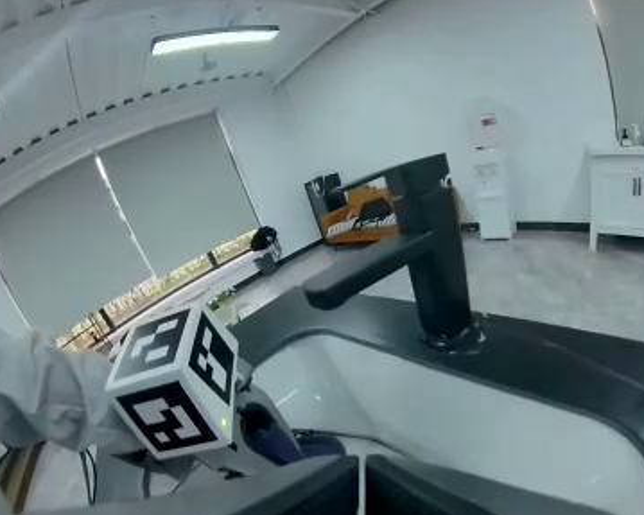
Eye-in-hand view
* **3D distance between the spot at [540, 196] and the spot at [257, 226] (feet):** 12
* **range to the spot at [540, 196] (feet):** 7
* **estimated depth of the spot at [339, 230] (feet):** 11
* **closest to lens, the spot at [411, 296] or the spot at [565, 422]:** spot at [565, 422]
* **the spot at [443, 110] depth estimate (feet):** 8
